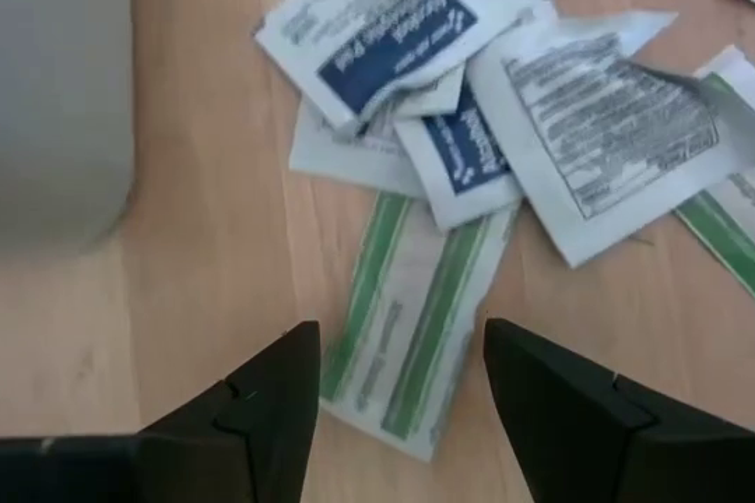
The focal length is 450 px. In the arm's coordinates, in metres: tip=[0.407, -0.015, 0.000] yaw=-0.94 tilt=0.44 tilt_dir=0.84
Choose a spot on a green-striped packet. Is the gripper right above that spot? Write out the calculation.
Green-striped packet: at (417, 329)
Spot straight below the gripper: (399, 334)
Gap right in the image ≈ 0.005 m
Gap up in the image ≈ 0.001 m
Image right, in the arm's axes = (cos(yaw), sin(yaw)) = (cos(-0.94), sin(-0.94)) = (0.590, -0.808)
Image up, in the arm's axes = (-sin(yaw), cos(yaw)) = (0.808, 0.590)
Move = gap right × image right + gap up × image up = 0.005 × (0.590, -0.808) + 0.001 × (0.808, 0.590) = (0.004, -0.003) m
Goal = tip + move = (0.407, -0.015) + (0.004, -0.003) = (0.411, -0.018) m
Distance to move = √(0.004² + (-0.003)²) = 0.005 m
Lined up (within 0.02 m)? 0.005 < 0.02, so yes
